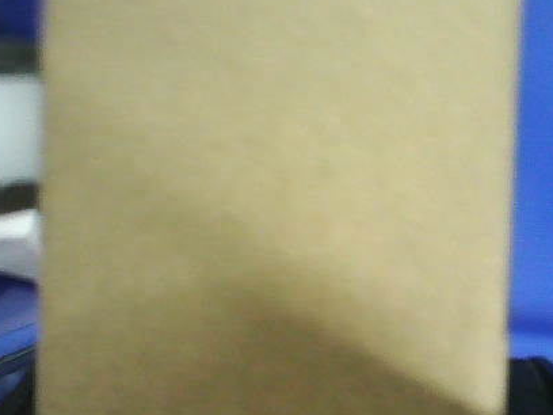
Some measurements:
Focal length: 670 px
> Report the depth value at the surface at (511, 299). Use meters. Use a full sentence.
The distance between the lens and the surface at (511, 299) is 0.296 m.
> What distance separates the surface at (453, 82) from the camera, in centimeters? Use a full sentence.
The distance between the lens and the surface at (453, 82) is 7.4 cm.
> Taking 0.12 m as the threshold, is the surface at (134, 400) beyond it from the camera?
Nope.
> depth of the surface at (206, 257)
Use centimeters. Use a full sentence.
Seen from the camera, the surface at (206, 257) lies at a depth of 7.5 cm.
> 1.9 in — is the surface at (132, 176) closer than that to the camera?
Nope.
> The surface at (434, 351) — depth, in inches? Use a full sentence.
The distance from the camera to the surface at (434, 351) is 2.9 in.
